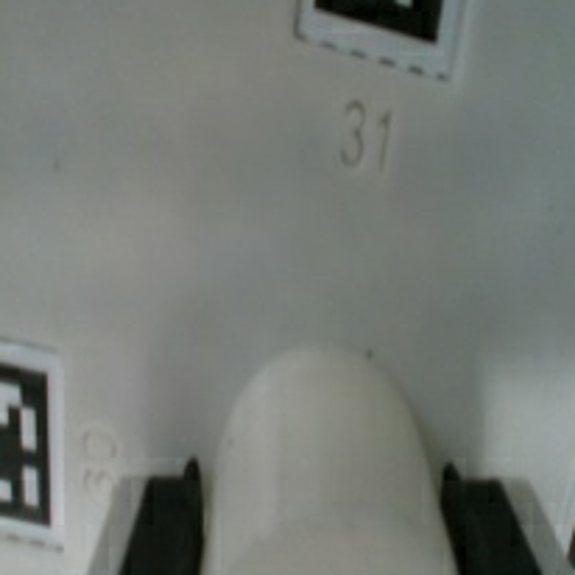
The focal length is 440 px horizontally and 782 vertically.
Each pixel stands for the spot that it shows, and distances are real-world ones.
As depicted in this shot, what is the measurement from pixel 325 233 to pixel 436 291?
21 millimetres

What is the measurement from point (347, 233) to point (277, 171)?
0.045 feet

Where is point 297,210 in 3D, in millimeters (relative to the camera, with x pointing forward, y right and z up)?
(76, 2, 7)

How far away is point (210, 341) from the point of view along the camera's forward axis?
82 mm

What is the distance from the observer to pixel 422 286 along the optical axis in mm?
79

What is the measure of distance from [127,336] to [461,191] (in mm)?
61

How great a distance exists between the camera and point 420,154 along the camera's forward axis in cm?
7.4

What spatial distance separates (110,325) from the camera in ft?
0.264

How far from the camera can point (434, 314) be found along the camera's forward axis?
0.080 meters

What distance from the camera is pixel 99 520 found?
90 millimetres

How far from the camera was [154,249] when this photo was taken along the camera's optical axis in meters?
0.077

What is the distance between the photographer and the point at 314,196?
7.5 centimetres

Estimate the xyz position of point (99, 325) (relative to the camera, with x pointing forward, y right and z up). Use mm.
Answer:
(81, -34, -4)

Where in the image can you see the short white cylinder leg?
(327,470)
